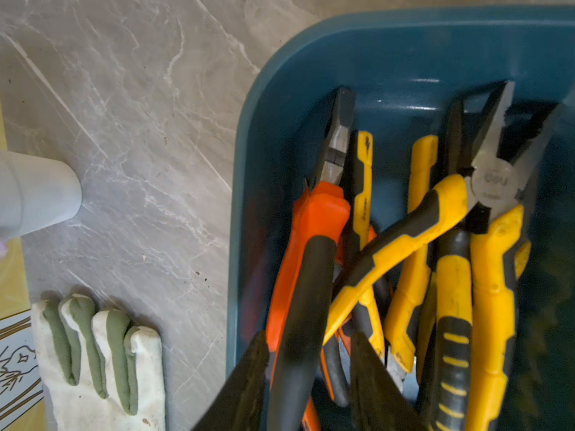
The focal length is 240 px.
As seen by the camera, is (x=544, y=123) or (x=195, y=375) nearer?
(x=544, y=123)

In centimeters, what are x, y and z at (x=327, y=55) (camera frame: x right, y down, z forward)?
(1.8, -6.4, 10.0)

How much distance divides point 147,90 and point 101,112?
0.05m

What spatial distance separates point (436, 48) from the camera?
8.9 cm

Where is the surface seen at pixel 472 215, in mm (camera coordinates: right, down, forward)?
(88, 0, 108)

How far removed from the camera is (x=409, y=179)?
5.73 inches

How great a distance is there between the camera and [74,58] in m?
0.20

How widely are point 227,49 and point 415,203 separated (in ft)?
0.51

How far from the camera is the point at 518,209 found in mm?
100

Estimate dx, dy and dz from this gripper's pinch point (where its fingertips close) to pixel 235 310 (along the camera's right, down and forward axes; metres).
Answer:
(-0.032, -0.005, 0.023)

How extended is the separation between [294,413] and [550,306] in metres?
0.13

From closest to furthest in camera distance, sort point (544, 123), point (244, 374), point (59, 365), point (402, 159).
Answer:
1. point (244, 374)
2. point (544, 123)
3. point (402, 159)
4. point (59, 365)

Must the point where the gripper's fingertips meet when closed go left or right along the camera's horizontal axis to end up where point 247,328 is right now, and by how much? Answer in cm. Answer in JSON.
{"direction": "left", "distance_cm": 2.8}

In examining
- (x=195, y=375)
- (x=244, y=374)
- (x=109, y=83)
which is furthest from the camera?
(x=195, y=375)

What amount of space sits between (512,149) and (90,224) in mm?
309

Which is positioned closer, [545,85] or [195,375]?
[545,85]

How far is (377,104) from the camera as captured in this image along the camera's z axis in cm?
14.3

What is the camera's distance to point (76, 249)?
0.24 meters

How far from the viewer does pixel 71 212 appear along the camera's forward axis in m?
0.22

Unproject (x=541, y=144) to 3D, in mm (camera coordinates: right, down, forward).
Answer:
(115, -30, 100)

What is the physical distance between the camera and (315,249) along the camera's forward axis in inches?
4.25

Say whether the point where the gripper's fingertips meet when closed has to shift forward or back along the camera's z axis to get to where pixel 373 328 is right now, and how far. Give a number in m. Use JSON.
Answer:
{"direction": "forward", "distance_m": 0.032}

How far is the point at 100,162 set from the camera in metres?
0.21

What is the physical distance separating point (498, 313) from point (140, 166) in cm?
24.8

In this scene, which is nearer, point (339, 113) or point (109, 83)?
point (339, 113)

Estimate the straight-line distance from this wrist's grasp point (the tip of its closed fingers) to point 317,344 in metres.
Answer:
0.005

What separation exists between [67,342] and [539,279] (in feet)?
1.23
